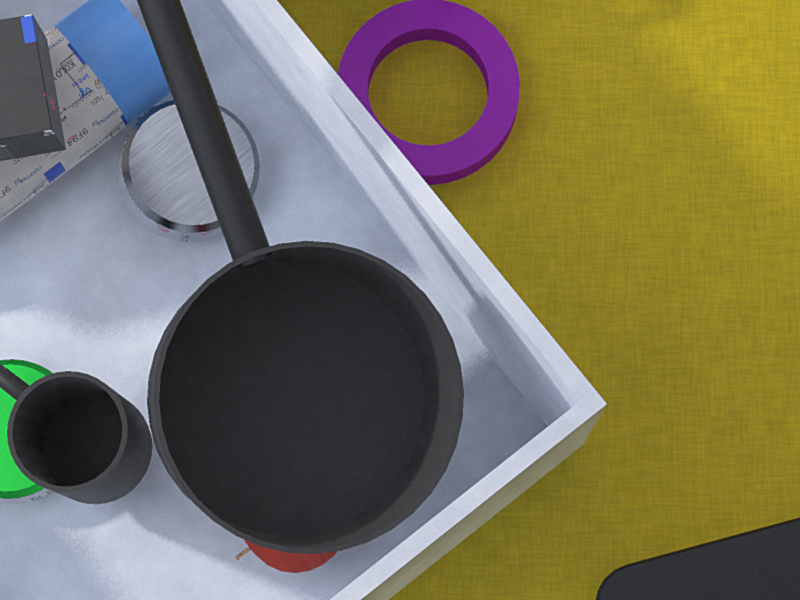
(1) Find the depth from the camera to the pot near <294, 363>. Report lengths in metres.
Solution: 1.34
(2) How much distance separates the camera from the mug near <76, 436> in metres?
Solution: 1.37
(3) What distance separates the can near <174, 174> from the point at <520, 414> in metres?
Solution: 0.26
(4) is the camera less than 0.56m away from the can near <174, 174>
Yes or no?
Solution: no
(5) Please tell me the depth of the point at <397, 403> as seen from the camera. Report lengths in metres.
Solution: 1.35
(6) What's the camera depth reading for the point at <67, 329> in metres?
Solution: 1.43
